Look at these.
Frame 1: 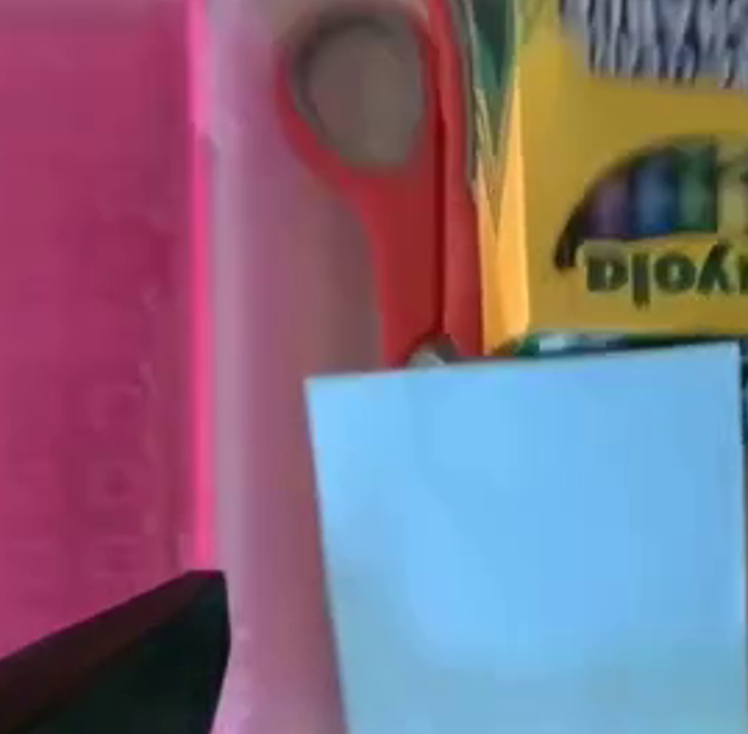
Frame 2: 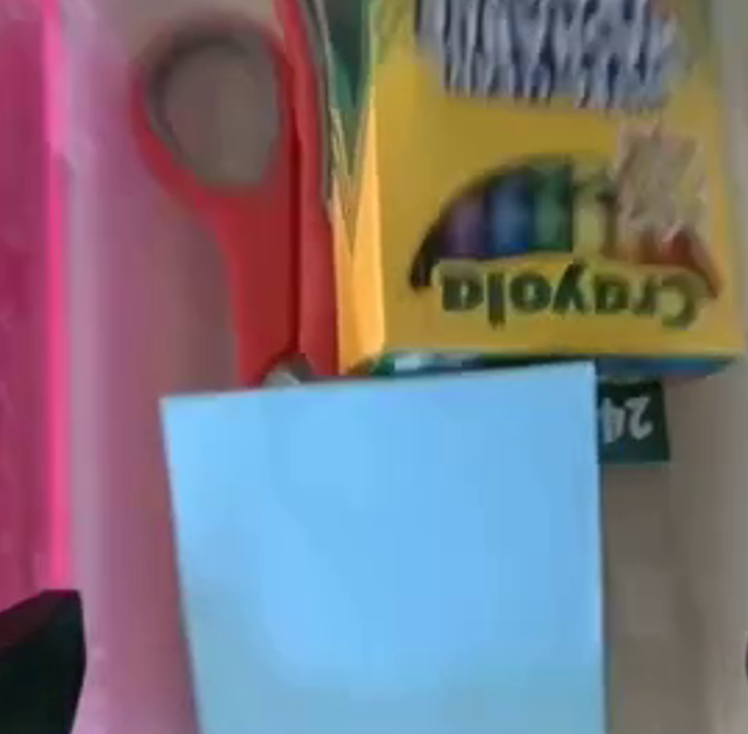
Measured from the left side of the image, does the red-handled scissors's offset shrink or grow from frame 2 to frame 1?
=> grow
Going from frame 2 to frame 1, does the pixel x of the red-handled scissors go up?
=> yes
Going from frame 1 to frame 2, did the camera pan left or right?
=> right
